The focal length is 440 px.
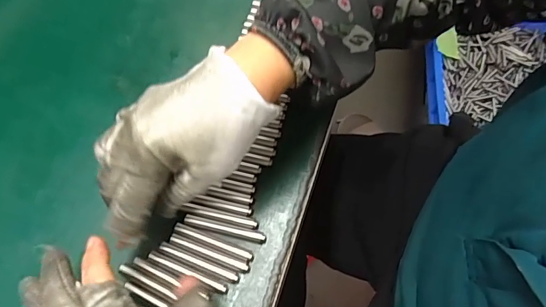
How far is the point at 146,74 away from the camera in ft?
1.231

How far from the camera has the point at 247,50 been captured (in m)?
0.262

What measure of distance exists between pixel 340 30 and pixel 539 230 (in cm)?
15.1

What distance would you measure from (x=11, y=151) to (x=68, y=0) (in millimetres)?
151

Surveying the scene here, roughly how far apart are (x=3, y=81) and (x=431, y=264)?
0.382 meters

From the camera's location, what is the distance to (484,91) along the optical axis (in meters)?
1.039

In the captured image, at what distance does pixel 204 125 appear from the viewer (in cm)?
24.9

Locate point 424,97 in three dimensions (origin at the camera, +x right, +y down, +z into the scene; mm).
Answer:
(383, -142, 1085)

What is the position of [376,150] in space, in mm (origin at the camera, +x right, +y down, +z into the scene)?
(107, -3, 446)

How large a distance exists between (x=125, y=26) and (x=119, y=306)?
9.96 inches

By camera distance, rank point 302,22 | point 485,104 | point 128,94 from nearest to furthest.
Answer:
1. point 302,22
2. point 128,94
3. point 485,104

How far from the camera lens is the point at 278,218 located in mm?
318

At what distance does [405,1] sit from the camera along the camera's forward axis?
0.260 meters

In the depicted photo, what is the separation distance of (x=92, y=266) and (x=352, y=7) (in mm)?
210

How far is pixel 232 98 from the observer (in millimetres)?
248

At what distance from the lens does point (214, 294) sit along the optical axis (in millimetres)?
302

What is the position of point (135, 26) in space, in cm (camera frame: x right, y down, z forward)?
(-12.1, -11.3, 39.5)

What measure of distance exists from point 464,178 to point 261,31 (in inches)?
7.17

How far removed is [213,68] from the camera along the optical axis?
25.7cm

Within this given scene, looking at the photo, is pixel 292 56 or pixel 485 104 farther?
pixel 485 104

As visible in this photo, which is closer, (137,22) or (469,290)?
(469,290)

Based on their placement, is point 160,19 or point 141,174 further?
point 160,19

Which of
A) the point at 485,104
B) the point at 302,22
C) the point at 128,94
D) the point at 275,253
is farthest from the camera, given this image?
the point at 485,104
